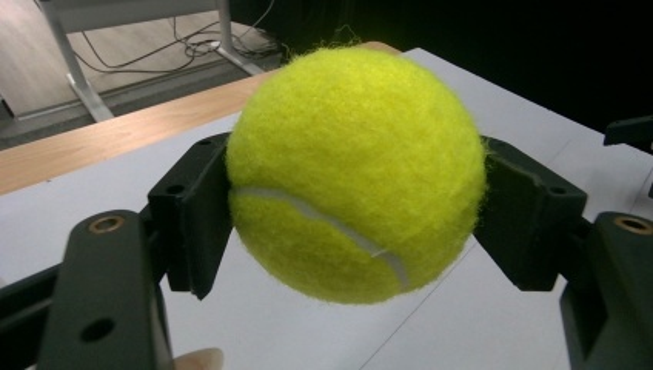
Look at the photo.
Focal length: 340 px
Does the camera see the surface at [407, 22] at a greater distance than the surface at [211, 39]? No.
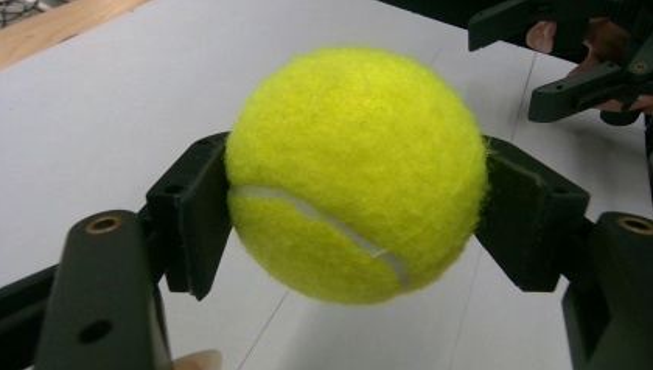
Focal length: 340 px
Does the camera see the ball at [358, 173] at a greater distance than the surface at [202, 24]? No.
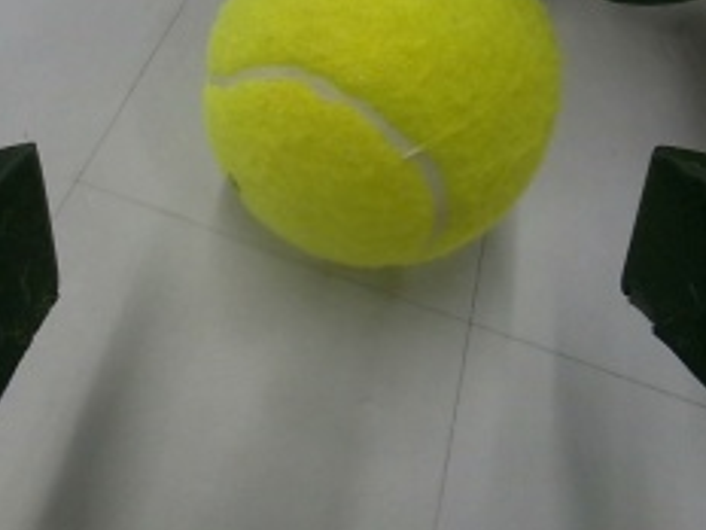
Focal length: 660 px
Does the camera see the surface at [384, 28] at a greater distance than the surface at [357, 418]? No.
